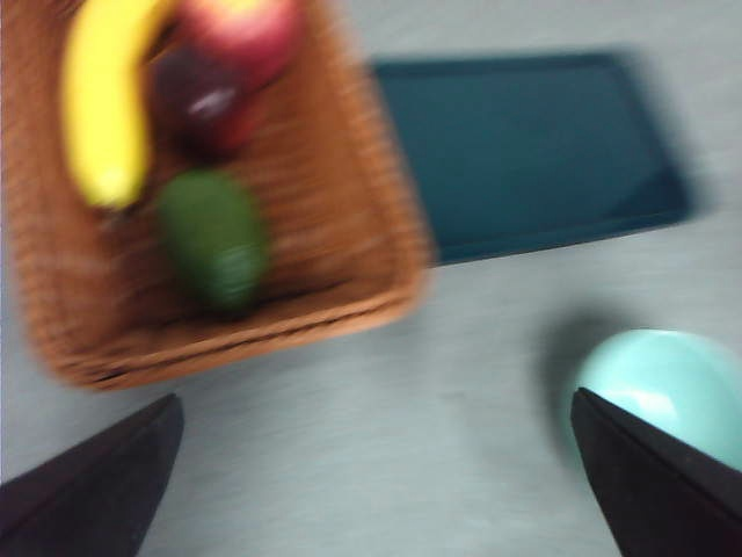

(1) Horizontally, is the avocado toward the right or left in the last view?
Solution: left
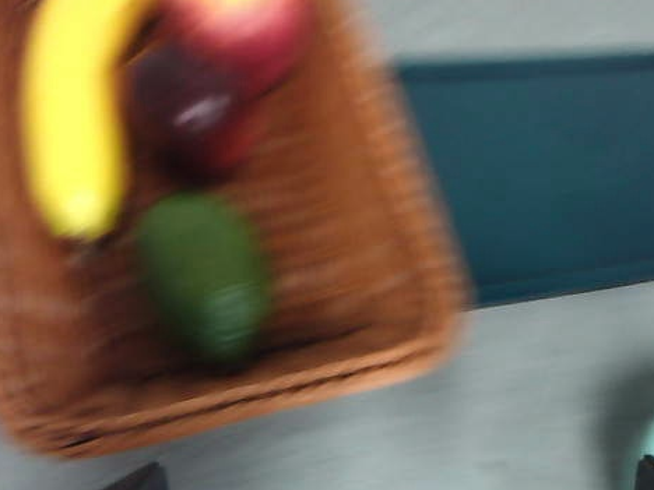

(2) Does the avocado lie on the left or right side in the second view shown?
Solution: left
